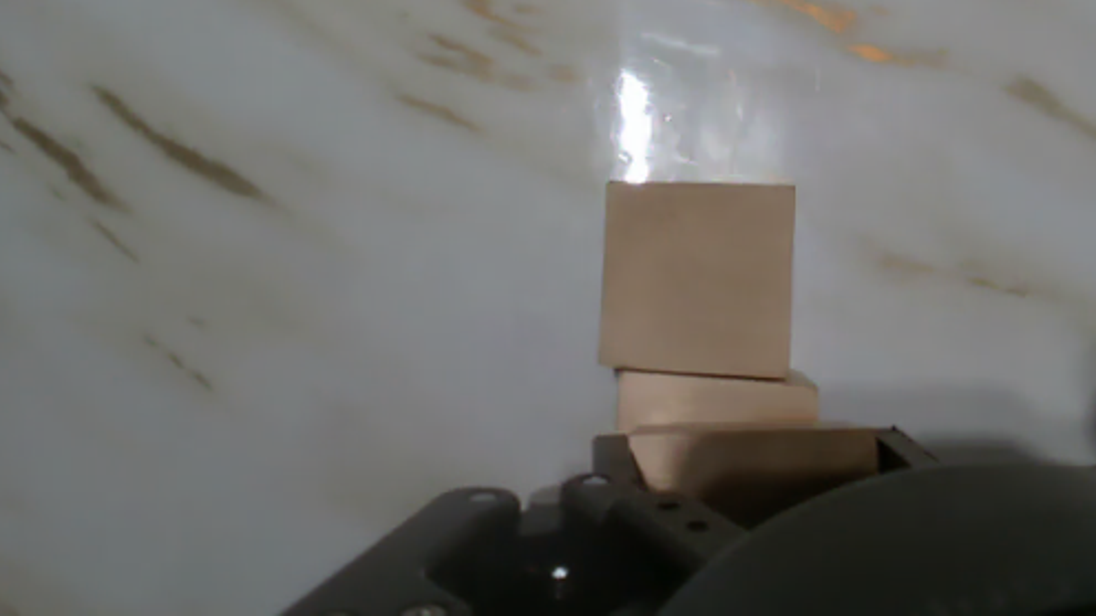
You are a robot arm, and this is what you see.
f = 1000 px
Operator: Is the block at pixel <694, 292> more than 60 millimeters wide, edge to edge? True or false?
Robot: False
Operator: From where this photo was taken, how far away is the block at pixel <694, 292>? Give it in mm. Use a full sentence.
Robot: The image puts the block at pixel <694, 292> at a depth of 252 millimeters.
